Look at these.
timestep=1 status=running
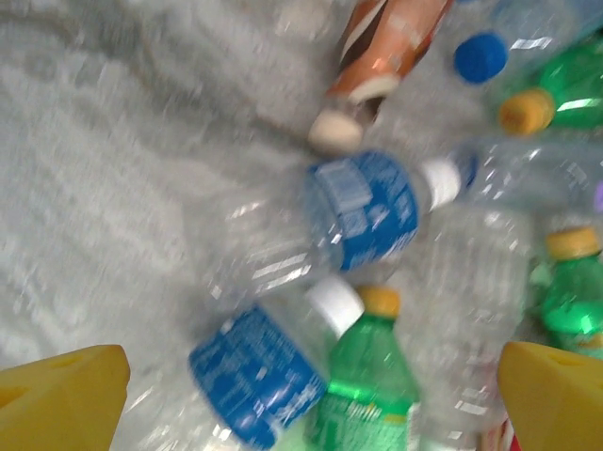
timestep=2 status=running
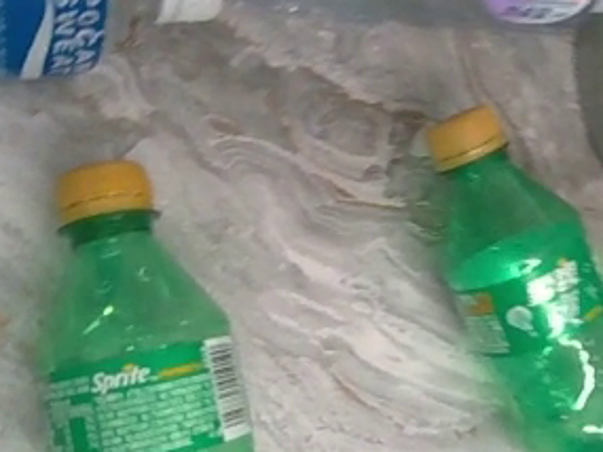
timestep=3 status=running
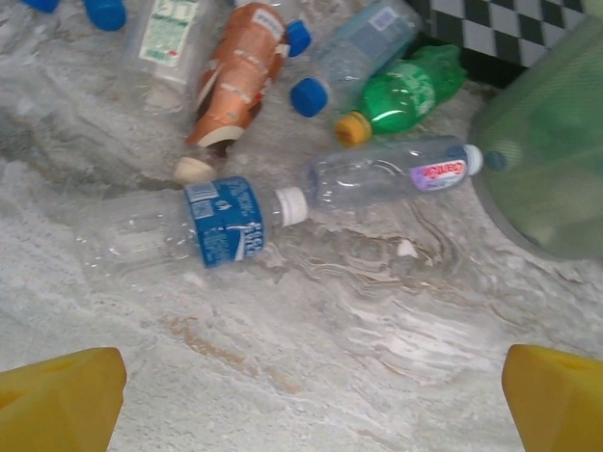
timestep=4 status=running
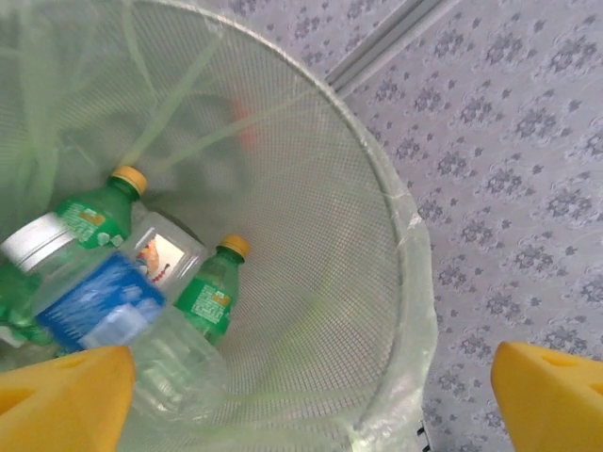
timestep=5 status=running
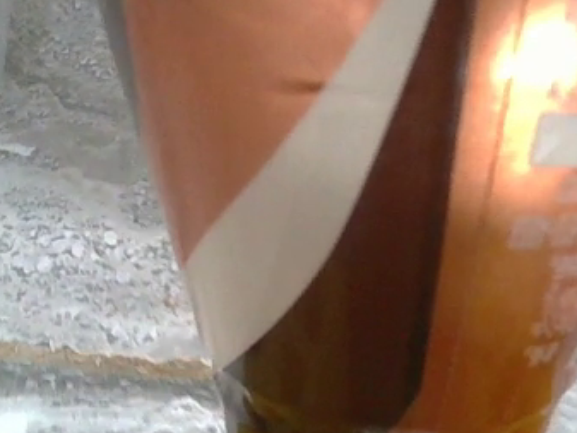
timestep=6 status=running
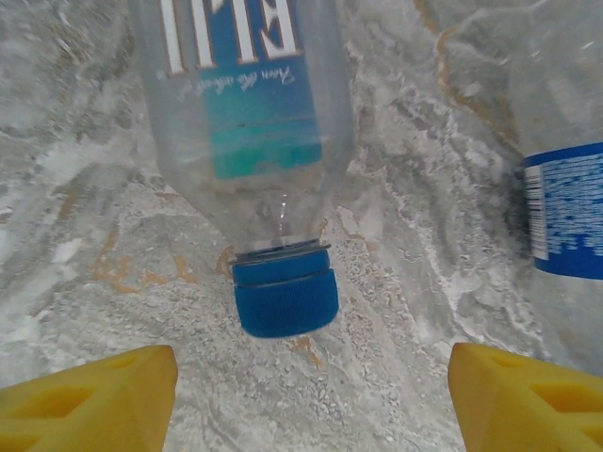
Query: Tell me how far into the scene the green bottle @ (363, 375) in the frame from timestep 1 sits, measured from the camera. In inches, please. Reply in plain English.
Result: 8.1 inches or so.
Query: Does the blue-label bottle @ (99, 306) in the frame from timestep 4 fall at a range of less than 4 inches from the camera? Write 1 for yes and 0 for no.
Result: 0
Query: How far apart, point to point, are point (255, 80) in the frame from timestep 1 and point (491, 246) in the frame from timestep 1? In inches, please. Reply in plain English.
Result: I'd say 8.3 inches.
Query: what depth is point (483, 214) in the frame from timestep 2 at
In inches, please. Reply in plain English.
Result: Somewhere near 12.6 inches.
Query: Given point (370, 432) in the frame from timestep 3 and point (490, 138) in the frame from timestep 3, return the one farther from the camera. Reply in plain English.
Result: That's point (490, 138) in the frame from timestep 3.
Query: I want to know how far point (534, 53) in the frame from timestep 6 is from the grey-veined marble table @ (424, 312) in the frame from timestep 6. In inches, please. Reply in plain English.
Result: Somewhere around 4.0 inches.
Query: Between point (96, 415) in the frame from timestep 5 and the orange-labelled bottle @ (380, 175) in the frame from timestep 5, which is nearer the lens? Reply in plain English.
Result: It's the orange-labelled bottle @ (380, 175) in the frame from timestep 5.
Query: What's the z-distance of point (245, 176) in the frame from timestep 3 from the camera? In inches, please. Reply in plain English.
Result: 13.5 inches from the camera.
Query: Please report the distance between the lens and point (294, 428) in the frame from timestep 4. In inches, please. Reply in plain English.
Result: 8.0 inches.
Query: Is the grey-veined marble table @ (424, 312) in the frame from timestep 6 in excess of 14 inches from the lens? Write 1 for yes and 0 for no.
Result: 0
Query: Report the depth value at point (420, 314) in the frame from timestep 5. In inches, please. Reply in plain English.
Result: It's 1.9 inches away.
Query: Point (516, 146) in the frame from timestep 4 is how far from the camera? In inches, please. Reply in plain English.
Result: Point (516, 146) in the frame from timestep 4 sits about 20.2 inches away.
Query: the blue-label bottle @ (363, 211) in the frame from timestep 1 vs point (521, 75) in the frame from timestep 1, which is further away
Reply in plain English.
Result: I think point (521, 75) in the frame from timestep 1.
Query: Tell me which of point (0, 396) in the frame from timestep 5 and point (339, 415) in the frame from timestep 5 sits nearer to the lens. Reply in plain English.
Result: Point (339, 415) in the frame from timestep 5 is closer.
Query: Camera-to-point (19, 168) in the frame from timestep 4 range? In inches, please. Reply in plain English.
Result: Point (19, 168) in the frame from timestep 4 sits about 8.9 inches away.
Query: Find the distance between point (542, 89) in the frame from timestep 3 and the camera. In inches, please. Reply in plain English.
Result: 12.9 inches from the camera.
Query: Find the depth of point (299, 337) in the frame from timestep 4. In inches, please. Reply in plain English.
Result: I'd estimate 11.9 inches.
